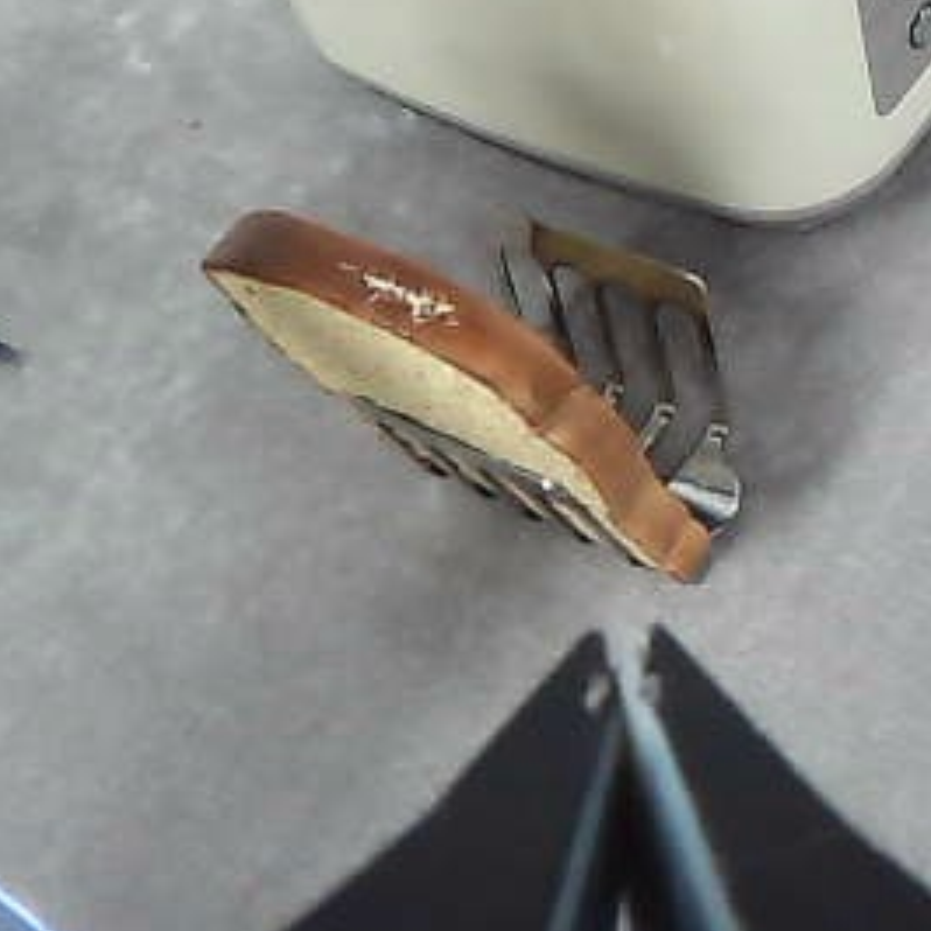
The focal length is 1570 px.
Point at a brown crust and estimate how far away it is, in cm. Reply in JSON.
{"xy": [285, 250], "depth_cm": 34.3}
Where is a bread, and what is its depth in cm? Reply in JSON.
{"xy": [362, 316], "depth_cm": 33.2}
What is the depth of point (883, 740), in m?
0.415
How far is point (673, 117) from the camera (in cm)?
46.9
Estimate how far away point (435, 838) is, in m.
0.093
